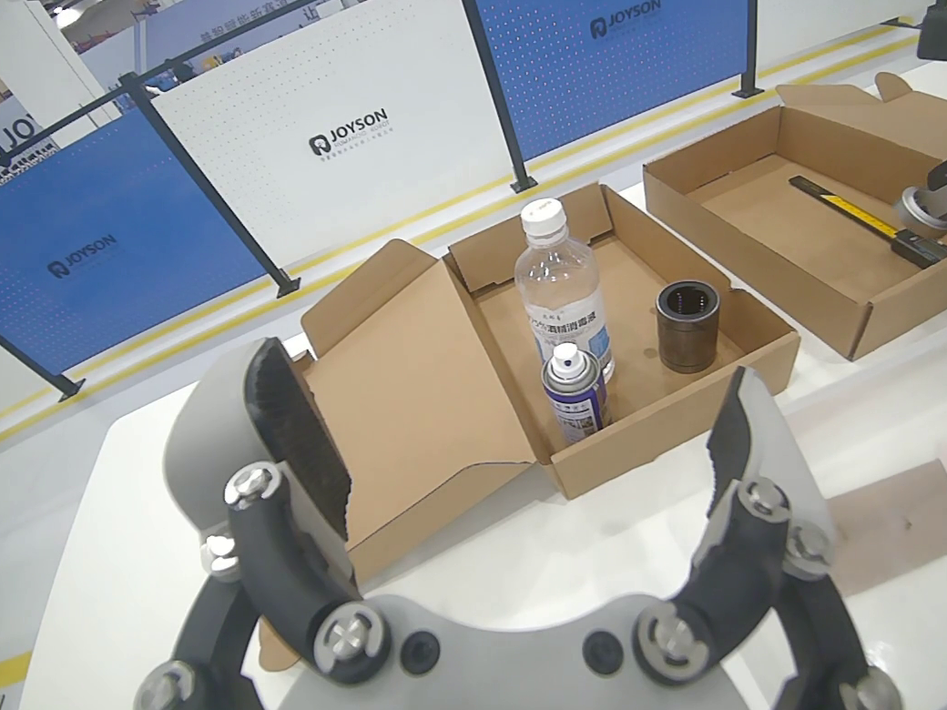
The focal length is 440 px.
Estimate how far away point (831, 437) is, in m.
0.324
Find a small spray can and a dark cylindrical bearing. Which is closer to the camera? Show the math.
Small spray can: at (575, 396), depth ≈ 30.6 cm
Dark cylindrical bearing: at (688, 324), depth ≈ 35.1 cm
Depths: 30.6 < 35.1
Answer: small spray can
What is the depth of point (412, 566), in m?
0.348
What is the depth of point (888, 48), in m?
2.290
